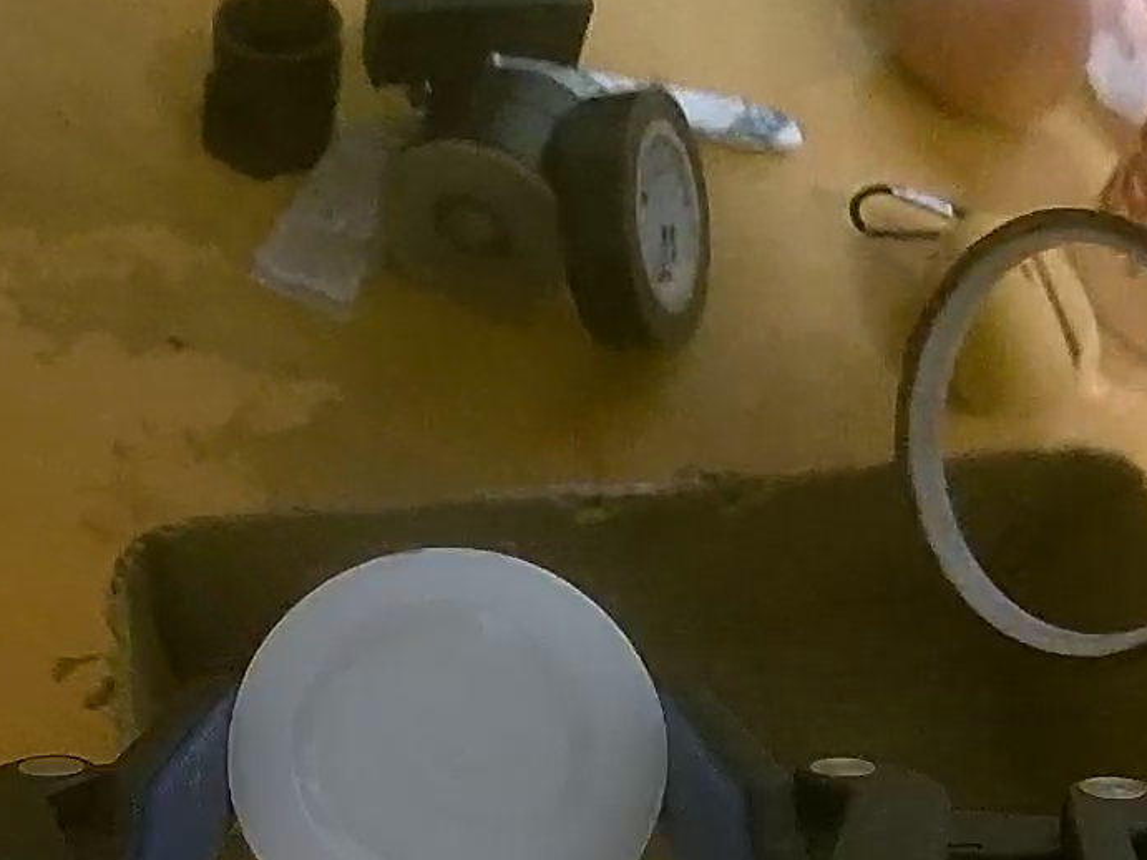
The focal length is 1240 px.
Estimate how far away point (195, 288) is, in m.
0.348
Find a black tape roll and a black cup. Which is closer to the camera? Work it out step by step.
Black tape roll: at (638, 218), depth ≈ 31.1 cm
Black cup: at (273, 77), depth ≈ 34.3 cm
Depths: 31.1 < 34.3
Closer: black tape roll
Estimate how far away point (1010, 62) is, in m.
0.417
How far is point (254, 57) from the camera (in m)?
0.339
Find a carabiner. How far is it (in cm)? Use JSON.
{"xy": [907, 213], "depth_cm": 41.5}
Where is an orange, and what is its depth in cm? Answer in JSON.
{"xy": [990, 27], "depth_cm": 41.4}
